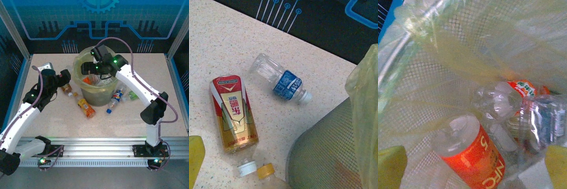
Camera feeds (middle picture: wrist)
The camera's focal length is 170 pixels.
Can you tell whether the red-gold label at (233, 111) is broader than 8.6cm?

No

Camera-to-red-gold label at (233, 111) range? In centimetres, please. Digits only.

30.7

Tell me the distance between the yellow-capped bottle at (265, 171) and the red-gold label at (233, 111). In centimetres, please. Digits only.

11.8

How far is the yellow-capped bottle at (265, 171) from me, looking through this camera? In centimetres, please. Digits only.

29.8

